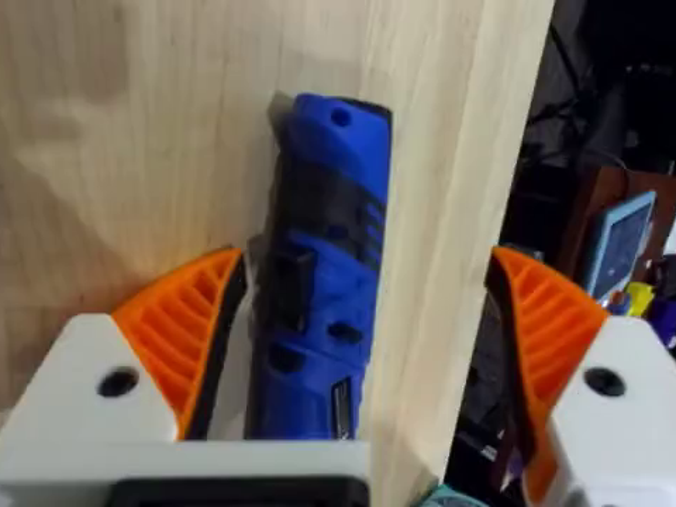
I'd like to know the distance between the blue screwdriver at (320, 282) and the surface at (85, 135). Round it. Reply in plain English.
Straight-line distance, the blue screwdriver at (320, 282) to the surface at (85, 135): 0.09 meters.
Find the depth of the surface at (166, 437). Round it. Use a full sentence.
The z-distance from the camera to the surface at (166, 437) is 0.13 meters.
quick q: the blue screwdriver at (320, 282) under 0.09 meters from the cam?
no
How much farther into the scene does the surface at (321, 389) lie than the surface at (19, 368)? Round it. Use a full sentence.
How much farther the surface at (321, 389) is than the surface at (19, 368) from the camera: 0.05 meters.
